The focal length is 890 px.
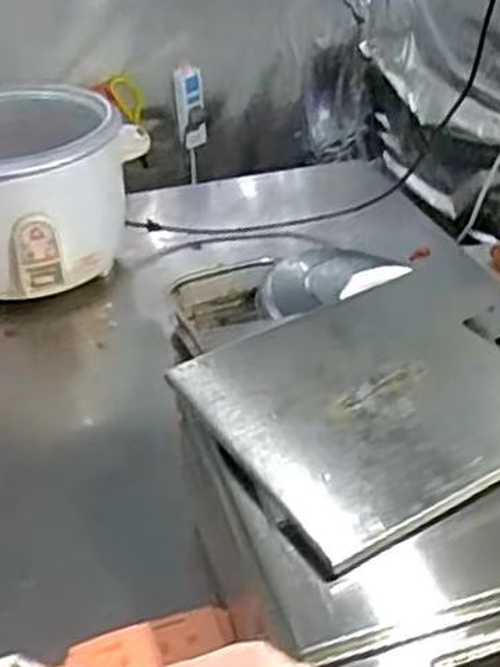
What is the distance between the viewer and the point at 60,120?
1333mm

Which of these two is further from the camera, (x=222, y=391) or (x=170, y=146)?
(x=170, y=146)

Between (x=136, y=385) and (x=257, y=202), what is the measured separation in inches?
19.39

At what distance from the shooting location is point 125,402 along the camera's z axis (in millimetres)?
1285

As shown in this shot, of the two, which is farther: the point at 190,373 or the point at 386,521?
the point at 190,373

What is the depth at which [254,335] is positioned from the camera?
0.858 meters

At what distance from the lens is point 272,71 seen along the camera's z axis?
65.99 inches

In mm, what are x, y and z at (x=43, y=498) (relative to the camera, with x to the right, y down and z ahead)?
(-298, 238, 1303)

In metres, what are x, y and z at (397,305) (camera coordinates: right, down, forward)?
(0.143, -0.028, 0.851)

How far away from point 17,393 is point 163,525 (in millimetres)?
295

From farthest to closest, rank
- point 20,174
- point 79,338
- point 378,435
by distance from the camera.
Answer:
point 79,338 > point 20,174 > point 378,435

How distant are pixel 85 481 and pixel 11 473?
104 millimetres

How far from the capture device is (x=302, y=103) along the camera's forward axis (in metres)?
1.729

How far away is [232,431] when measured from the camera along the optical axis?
74.6cm

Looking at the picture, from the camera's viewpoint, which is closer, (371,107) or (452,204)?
(452,204)

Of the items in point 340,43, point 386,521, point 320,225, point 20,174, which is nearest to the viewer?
point 386,521

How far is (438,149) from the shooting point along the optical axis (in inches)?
58.02

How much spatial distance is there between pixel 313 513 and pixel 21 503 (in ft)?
2.419

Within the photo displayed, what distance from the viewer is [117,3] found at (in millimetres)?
1546

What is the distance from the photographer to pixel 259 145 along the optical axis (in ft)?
5.816

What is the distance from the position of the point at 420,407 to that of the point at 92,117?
78.7 cm

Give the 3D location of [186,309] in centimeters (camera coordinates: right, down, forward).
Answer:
(-9.0, -3.5, 127.1)

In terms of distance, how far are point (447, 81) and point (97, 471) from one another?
82.9 cm
